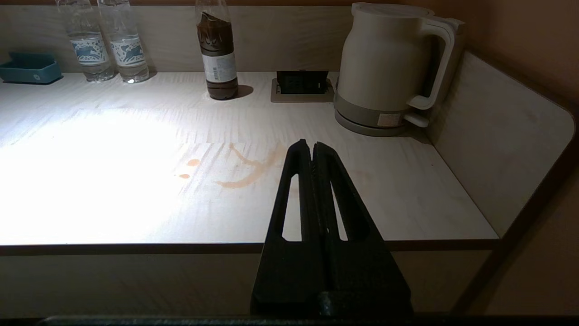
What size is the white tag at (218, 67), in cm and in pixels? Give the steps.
Real span ~ 6.0 cm
Endpoints: (204, 69), (235, 65)
Span in the image = sqrt((235 - 204)**2 + (69 - 65)**2) = 31 px
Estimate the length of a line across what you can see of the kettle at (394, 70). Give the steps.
Real span ~ 16.9 cm
Endpoints: (341, 61), (450, 81)
Span in the image = sqrt((450 - 341)**2 + (81 - 61)**2) = 111 px
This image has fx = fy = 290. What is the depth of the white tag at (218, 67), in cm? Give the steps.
Distance = focal length * real span / span in the image = 290 * 6.0 / 31 = 56.1 cm
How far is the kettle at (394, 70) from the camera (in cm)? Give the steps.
Distance = focal length * real span / span in the image = 290 * 16.9 / 111 = 44.2 cm
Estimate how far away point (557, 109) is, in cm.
26.8
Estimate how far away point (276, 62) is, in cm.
72.5
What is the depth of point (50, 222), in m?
0.353
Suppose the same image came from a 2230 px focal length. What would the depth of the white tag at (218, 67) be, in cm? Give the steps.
Distance = focal length * real span / span in the image = 2230 * 6.0 / 31 = 431.6 cm
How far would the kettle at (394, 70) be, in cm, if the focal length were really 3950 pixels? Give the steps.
Distance = focal length * real span / span in the image = 3950 * 16.9 / 111 = 601.4 cm
